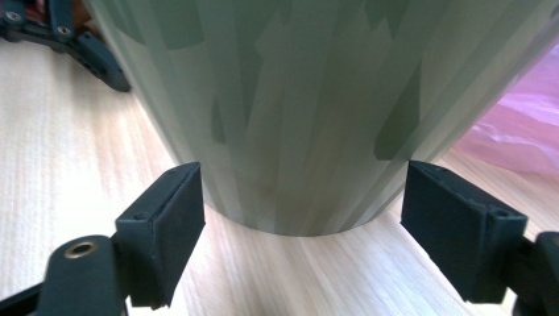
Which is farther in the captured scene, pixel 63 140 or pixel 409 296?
pixel 63 140

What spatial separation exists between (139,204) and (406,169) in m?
0.08

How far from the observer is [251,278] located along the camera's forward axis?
0.13 meters

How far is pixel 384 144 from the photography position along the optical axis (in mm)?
80

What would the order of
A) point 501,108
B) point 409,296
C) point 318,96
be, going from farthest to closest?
point 501,108 > point 409,296 > point 318,96

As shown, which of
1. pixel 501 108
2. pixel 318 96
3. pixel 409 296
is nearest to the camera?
pixel 318 96

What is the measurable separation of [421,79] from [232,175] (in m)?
0.06

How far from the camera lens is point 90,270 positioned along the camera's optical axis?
53 mm

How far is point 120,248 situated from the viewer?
0.06 meters

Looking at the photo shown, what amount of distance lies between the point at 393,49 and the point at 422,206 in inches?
1.85

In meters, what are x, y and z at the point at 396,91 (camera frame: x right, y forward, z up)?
(0.032, 0.078, 0.018)

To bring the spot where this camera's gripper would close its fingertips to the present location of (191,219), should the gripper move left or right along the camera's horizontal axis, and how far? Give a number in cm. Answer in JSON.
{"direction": "left", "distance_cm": 3.5}

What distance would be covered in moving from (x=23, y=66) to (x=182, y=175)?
0.24 meters

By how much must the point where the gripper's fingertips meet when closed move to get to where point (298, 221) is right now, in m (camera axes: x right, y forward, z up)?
(0.000, 0.023, -0.024)

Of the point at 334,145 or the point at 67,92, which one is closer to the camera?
the point at 334,145

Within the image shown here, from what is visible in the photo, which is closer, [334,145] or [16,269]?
[334,145]

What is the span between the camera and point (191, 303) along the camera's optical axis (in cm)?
12.7

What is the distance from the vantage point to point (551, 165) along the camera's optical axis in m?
0.18

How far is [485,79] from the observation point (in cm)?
7.2

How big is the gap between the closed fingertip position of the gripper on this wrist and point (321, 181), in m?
0.02

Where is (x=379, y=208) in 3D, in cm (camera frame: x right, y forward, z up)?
(5.0, 14.2, -2.5)

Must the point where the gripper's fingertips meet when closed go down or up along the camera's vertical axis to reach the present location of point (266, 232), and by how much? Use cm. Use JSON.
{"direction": "down", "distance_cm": 3.2}

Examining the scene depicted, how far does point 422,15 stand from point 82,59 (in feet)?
0.69

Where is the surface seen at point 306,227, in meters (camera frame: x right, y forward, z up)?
(0.013, 0.140, -0.034)

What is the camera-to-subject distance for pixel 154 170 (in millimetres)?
169

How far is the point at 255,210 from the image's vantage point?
0.422 ft

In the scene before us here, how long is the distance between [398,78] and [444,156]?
0.458 feet
